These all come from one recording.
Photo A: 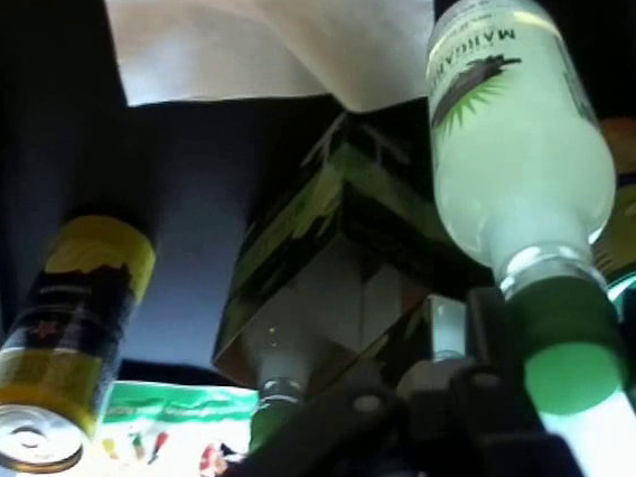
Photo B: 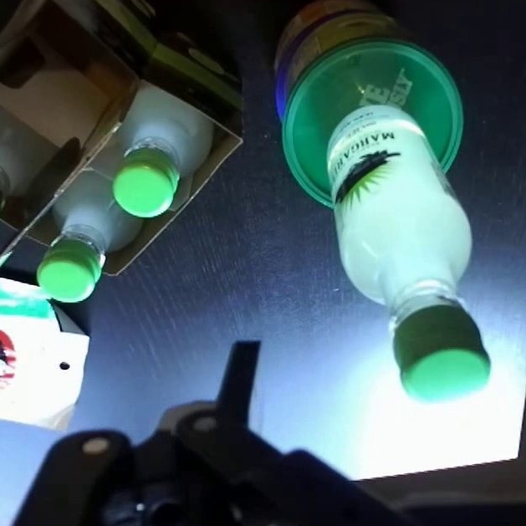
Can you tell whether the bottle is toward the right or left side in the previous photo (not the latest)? Right
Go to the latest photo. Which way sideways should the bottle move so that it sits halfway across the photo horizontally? Right
